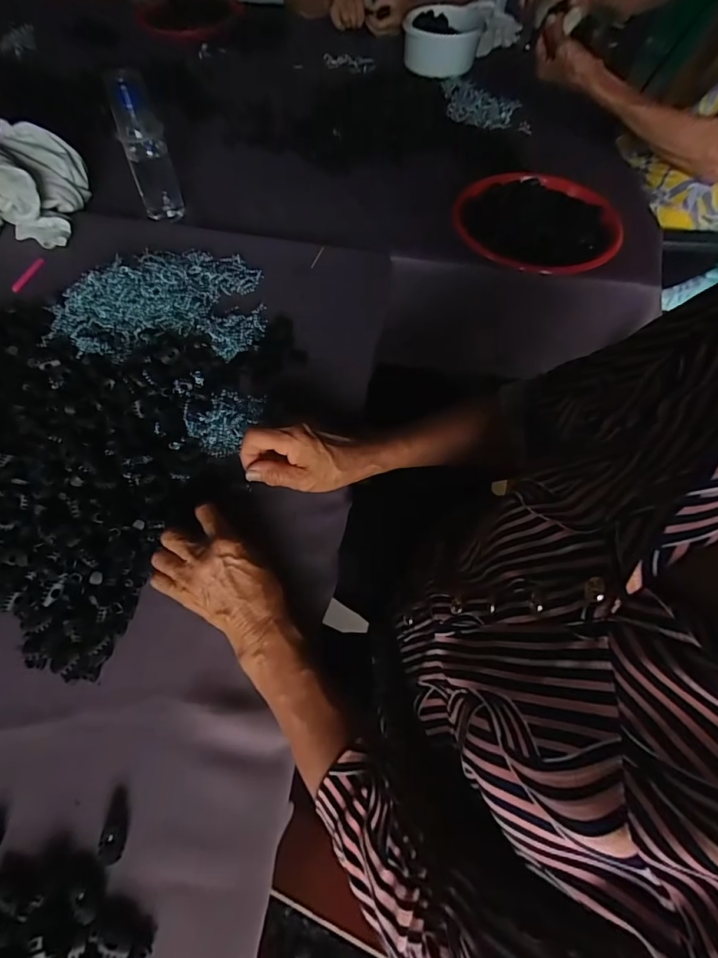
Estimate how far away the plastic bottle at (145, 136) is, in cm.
62.4
